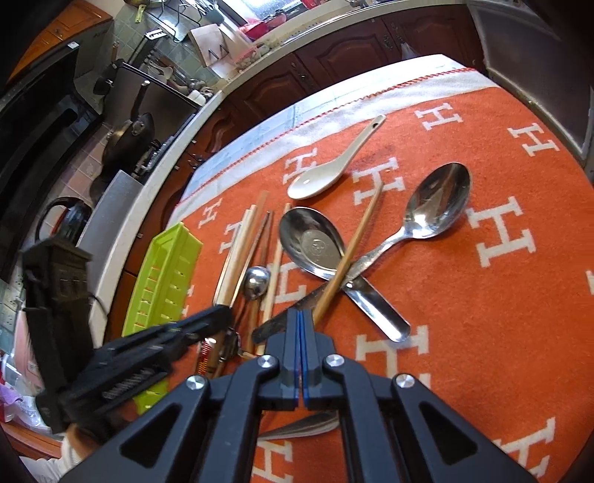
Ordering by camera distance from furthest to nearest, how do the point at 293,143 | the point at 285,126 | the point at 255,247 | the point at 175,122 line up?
the point at 175,122
the point at 285,126
the point at 293,143
the point at 255,247

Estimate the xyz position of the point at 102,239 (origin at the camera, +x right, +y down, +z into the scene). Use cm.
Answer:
(-46.6, -3.9, 39.2)

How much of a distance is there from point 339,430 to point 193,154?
763mm

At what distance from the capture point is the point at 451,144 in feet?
0.494

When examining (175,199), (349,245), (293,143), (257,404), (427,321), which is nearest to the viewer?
(257,404)

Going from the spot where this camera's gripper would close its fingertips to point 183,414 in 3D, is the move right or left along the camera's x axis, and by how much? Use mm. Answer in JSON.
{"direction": "left", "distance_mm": 36}

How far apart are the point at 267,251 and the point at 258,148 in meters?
0.232

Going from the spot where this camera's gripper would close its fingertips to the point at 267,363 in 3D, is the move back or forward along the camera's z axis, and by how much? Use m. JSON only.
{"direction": "back", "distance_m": 0.051}

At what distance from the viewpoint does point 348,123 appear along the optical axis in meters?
0.247

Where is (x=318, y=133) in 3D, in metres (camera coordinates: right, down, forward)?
(0.028, -0.164, 0.272)

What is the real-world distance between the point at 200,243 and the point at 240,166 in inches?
6.01

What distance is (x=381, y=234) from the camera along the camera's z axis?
158 mm

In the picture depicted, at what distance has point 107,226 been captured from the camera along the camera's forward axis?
0.406 meters

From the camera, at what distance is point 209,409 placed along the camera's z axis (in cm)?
6.4

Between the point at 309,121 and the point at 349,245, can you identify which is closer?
the point at 349,245

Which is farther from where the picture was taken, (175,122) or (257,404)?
(175,122)

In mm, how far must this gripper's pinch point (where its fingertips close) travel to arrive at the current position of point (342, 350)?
38

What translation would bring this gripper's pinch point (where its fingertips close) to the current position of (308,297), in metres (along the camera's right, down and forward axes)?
(0.007, -0.007, 0.032)

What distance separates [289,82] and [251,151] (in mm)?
610

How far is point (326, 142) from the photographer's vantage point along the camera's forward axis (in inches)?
9.92

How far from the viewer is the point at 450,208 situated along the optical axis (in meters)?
0.118

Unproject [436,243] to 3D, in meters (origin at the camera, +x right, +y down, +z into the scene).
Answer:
(0.092, -0.009, 0.130)

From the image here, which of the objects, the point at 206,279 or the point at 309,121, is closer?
the point at 206,279

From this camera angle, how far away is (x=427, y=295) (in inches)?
4.74

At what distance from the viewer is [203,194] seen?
1.347 feet

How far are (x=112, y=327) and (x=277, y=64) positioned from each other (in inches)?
38.95

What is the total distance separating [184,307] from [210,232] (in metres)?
0.113
